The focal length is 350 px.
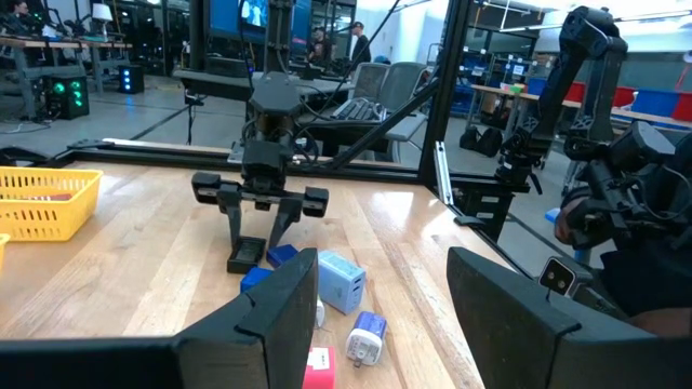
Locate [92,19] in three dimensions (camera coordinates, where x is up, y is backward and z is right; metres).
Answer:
(1.967, -3.813, -2.819)

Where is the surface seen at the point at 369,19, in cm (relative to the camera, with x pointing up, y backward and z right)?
(184.8, -360.5, 20.9)

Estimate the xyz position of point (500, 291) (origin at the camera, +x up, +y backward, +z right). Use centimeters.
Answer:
(-2.0, -7.5, 3.2)

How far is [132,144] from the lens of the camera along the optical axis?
744 millimetres

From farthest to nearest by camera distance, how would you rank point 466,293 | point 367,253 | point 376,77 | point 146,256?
point 376,77 → point 367,253 → point 146,256 → point 466,293

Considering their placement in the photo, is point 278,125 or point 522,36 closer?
point 278,125

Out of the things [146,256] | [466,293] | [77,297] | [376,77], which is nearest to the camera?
[466,293]

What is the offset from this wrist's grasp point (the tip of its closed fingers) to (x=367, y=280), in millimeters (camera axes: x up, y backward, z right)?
(-79, -314, 12)

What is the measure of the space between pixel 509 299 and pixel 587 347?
20 mm

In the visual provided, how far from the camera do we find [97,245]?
0.414 metres

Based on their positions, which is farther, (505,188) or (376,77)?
(376,77)

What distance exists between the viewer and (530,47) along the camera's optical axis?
406.3 cm

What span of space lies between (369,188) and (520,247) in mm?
1825

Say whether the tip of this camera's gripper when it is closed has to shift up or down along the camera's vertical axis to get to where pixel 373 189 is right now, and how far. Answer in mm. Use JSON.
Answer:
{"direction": "up", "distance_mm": 38}

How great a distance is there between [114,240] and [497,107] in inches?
168.93

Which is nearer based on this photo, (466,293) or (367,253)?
(466,293)

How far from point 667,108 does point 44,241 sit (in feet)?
11.292

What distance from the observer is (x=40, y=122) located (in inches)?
135.48

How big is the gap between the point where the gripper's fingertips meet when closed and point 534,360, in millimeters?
53

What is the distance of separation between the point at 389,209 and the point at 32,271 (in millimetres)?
493

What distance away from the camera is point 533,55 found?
13.285 ft

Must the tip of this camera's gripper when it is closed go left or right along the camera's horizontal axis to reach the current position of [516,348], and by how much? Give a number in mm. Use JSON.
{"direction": "right", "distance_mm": 23}

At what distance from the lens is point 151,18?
4.192 metres

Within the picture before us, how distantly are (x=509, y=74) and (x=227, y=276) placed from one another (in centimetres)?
455.3

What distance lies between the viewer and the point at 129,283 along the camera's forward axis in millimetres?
358

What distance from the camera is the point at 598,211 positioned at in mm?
555

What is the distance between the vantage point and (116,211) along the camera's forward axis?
0.500 metres
